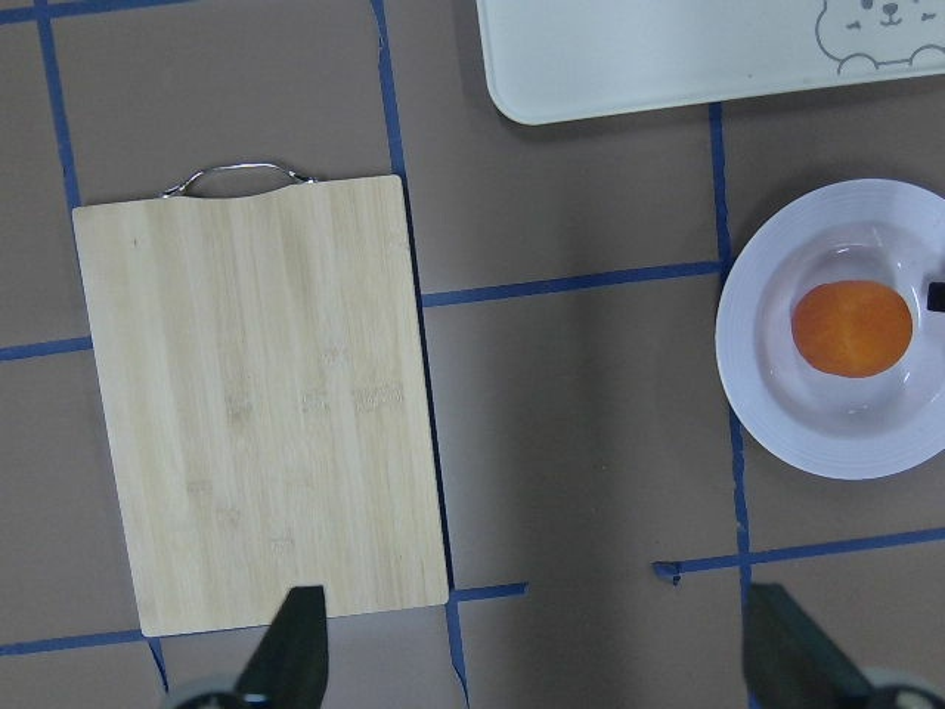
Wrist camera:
(1) Q: lateral offset of the orange located at (x=851, y=325) from the end effector's fingertips.
Solution: 0.242 metres right
(2) Looking at this photo, what's the depth of the orange located at (x=851, y=325)?
Solution: 0.468 metres
(3) Along the gripper frame's vertical axis, how far is the orange located at (x=851, y=325) from where the gripper points?
Solution: 0.044 metres up
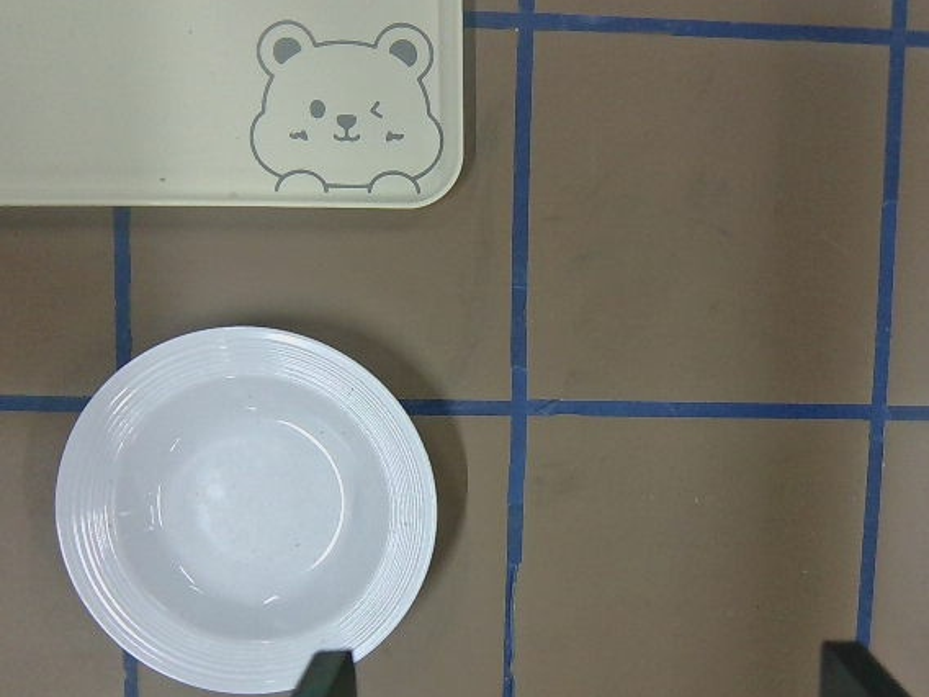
(4) Q: lateral offset of the plate located at (x=246, y=498) from the end effector's fingertips.
Solution: 0.190 metres left
(5) Looking at this photo, what's the depth of the tray located at (x=143, y=100)?
Solution: 0.456 metres
(6) Along the gripper frame's vertical axis, how far is the tray located at (x=143, y=100) from where the gripper points?
Solution: 0.196 metres up
